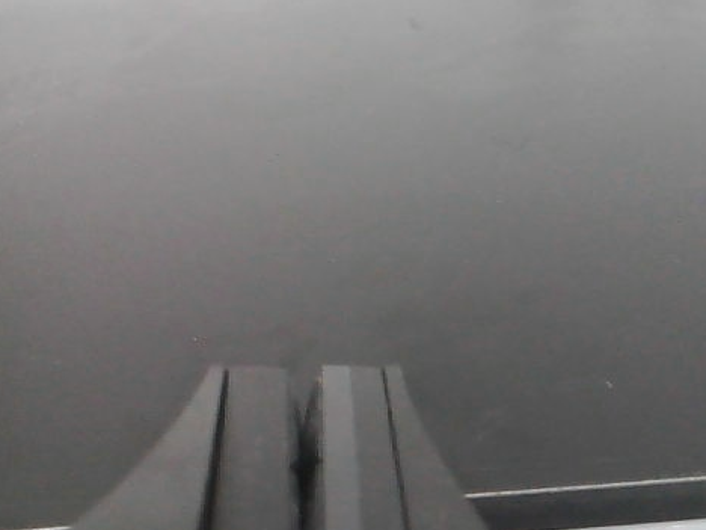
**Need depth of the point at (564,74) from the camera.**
approx. 495 millimetres

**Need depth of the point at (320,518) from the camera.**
approx. 85 millimetres

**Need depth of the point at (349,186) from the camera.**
approx. 402 millimetres

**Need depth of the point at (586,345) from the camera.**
approx. 304 millimetres

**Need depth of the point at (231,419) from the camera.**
approx. 103 millimetres

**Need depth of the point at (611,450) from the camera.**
approx. 271 millimetres

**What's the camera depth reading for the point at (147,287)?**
approx. 340 millimetres

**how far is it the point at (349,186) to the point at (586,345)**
approx. 155 millimetres

